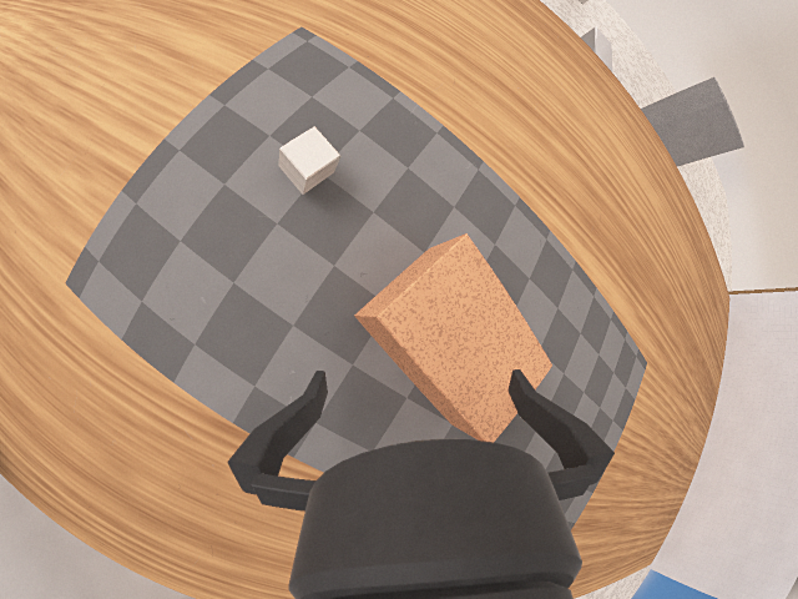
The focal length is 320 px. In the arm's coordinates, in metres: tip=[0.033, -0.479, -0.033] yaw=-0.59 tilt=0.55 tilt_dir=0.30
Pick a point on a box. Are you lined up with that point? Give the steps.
Box: at (456, 336)
Going straight down, the gripper lands at: (388, 368)
Gap right in the image: about 0.020 m
Gap up in the image: about 0.023 m
Image right, in the arm's axes = (cos(yaw), sin(yaw)) = (cos(-0.59), sin(-0.59)) = (0.831, -0.556)
Image up, in the arm's axes = (-sin(yaw), cos(yaw)) = (0.556, 0.831)
Move = gap right * image right + gap up * image up = 0.020 * (0.831, -0.556) + 0.023 * (0.556, 0.831) = (0.029, 0.008) m
New position = tip + move = (0.033, -0.479) + (0.029, 0.008) = (0.062, -0.471) m
Length of the move = sqrt(0.029^2 + 0.008^2) = 0.030 m
Lined up (within 0.02 m)? 0.030 >= 0.02, so no
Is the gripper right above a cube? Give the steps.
Cube: at (308, 160)
Going straight down, the gripper lands at: (388, 368)
Gap right in the image: about -0.054 m
Gap up in the image: about 0.115 m
Image right, in the arm's axes = (cos(yaw), sin(yaw)) = (cos(-0.59), sin(-0.59)) = (0.831, -0.556)
Image up, in the arm's axes = (-sin(yaw), cos(yaw)) = (0.556, 0.831)
Move = gap right * image right + gap up * image up = -0.054 * (0.831, -0.556) + 0.115 * (0.556, 0.831) = (0.019, 0.126) m
New position = tip + move = (0.033, -0.479) + (0.019, 0.126) = (0.052, -0.353) m
Length of the move = sqrt(0.019^2 + 0.126^2) = 0.127 m
Lined up (within 0.02 m)? 0.127 >= 0.02, so no
